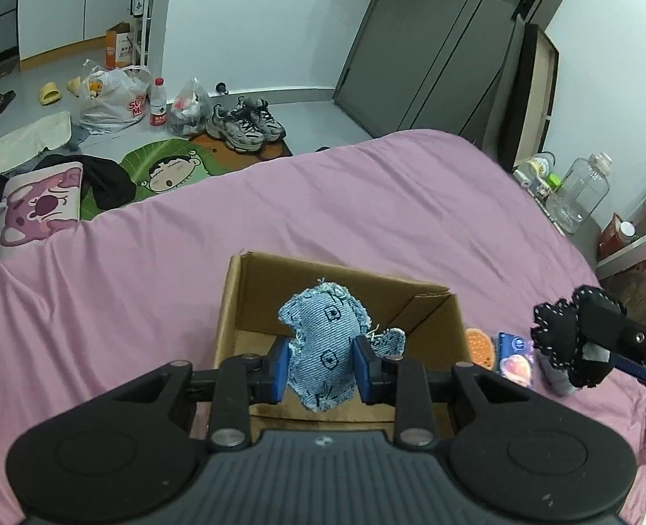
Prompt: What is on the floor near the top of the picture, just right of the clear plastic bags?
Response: It is a pair of sneakers.

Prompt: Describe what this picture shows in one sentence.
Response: A gripper holds a blue denim soft toy over an open cardboard box on a pink bed, with shoes, bags and mats on the floor behind.

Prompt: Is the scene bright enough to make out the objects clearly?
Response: Yes, the scene is brightly and evenly lit.

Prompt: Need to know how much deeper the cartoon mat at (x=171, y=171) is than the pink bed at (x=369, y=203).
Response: Relative to the pink bed at (x=369, y=203), the cartoon mat at (x=171, y=171) is further back by 534mm.

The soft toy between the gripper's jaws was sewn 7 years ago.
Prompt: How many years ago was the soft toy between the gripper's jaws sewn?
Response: 7 years ago

